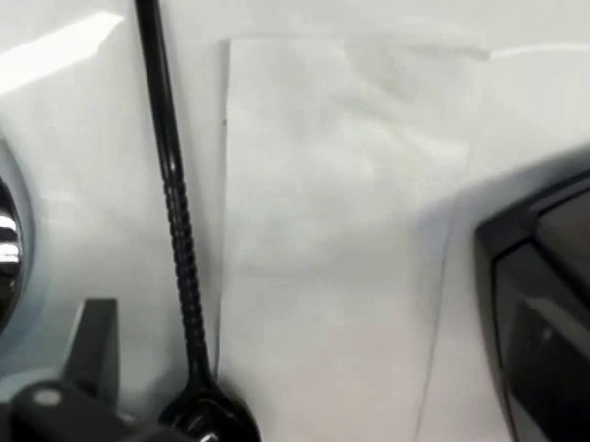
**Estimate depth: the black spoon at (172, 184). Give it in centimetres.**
~24.1 cm

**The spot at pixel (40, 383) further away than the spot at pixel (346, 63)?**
no

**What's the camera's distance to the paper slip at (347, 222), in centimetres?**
~26.0 cm

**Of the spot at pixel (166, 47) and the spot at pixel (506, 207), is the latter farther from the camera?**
yes

